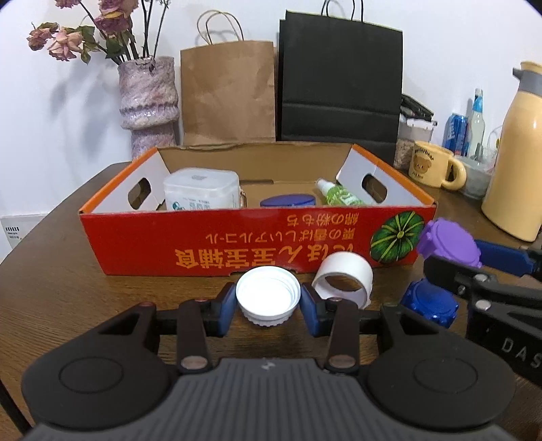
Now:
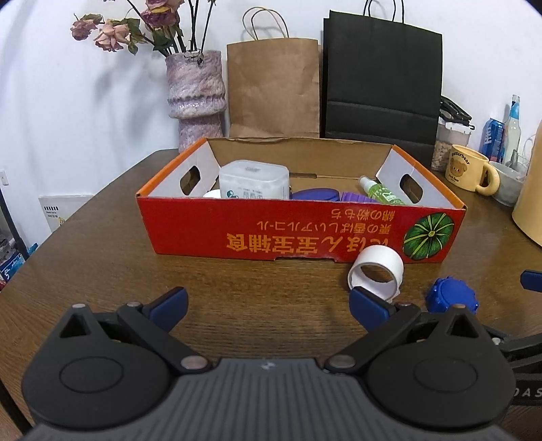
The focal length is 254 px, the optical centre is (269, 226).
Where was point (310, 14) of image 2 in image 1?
[266, 15]
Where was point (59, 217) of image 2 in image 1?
[20, 238]
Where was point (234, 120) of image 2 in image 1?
[188, 128]
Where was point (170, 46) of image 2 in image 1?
[123, 53]
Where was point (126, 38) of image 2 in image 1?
[79, 46]
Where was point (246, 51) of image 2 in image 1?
[199, 56]
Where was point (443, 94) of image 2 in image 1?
[403, 91]
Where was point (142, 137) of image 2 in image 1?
[97, 151]
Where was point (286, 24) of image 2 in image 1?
[241, 27]
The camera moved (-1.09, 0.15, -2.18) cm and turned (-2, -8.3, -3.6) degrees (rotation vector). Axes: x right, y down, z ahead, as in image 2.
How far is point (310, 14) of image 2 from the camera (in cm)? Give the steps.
In image 1: (266, 15)
Lens distortion: too large to triangulate
Estimated depth ≈ 43.2 cm
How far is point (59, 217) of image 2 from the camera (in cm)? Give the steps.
In image 1: (20, 238)
Lens distortion: too large to triangulate
Estimated depth ≈ 84.7 cm
